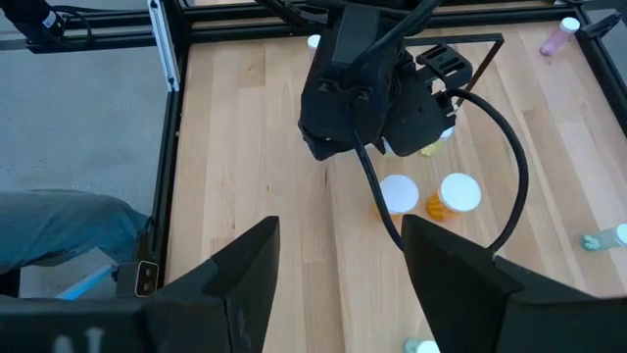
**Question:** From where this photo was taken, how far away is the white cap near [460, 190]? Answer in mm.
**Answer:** 355

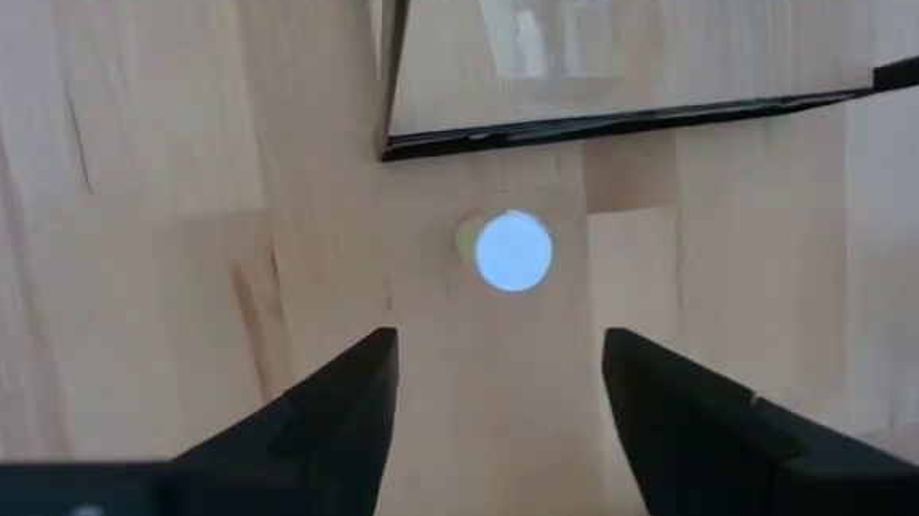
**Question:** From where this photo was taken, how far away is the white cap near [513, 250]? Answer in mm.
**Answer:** 173

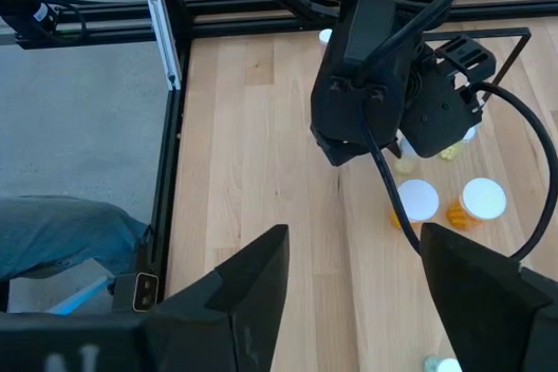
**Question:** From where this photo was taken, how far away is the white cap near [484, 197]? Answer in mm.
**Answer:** 355

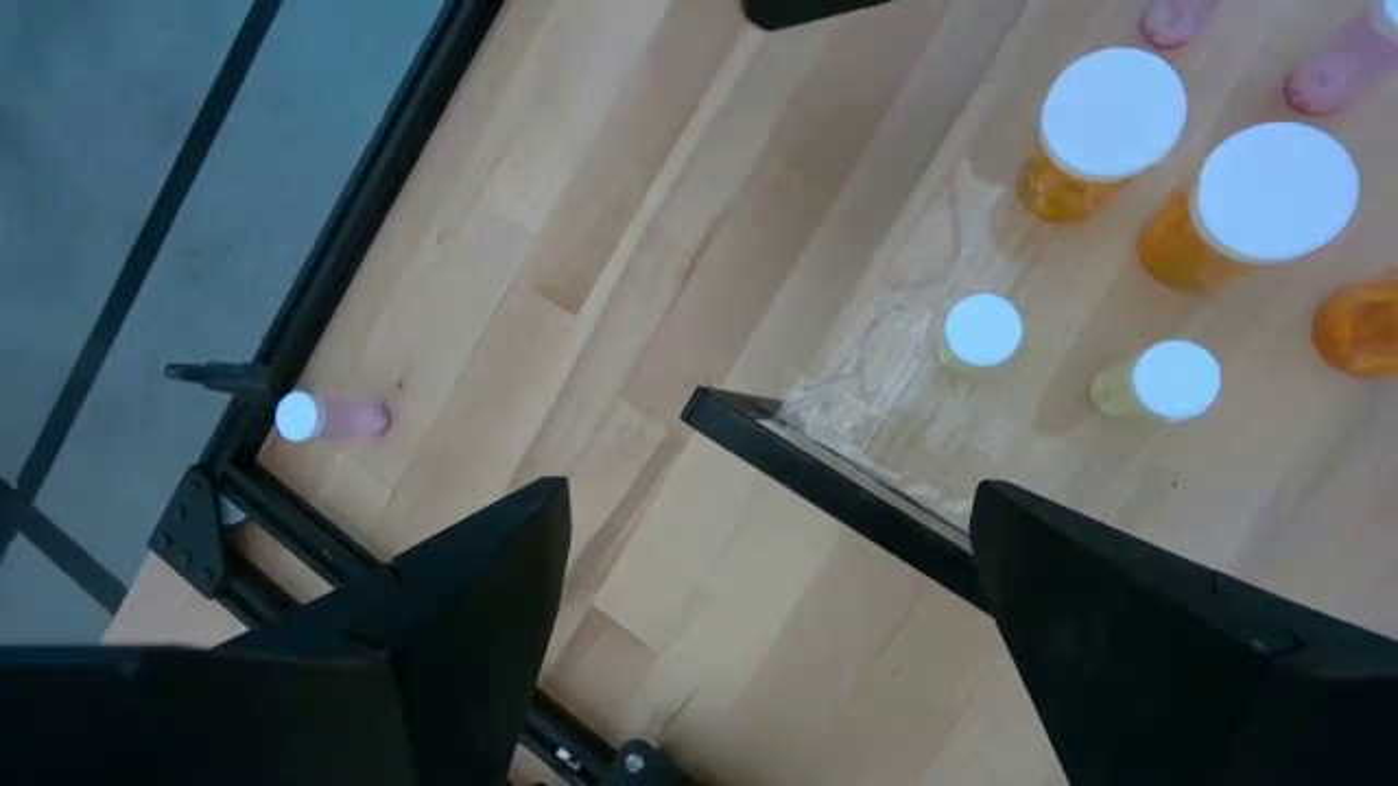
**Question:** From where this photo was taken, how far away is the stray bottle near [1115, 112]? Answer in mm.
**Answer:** 242

